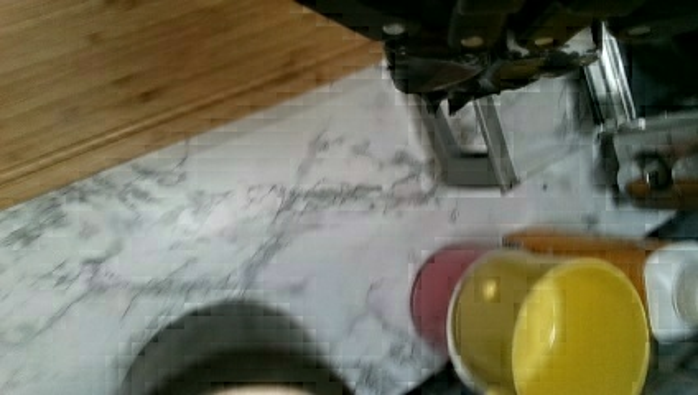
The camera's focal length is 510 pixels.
Along the camera's viewing axis, the spot at pixel column 524, row 257 is 0.354 m out.
The distance from the camera to the yellow plastic cup located at column 568, row 325 comes out to 0.376 m.
From the camera's viewpoint, the closer of the spot at pixel column 506, row 125 and the spot at pixel column 81, row 195 is the spot at pixel column 81, row 195.
